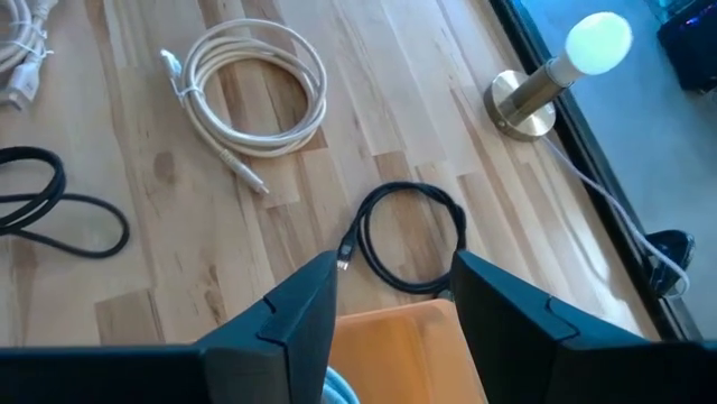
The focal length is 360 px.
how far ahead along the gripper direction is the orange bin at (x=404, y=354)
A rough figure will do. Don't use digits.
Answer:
seventeen centimetres
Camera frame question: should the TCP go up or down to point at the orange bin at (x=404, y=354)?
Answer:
down
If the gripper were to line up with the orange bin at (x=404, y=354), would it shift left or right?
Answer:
right
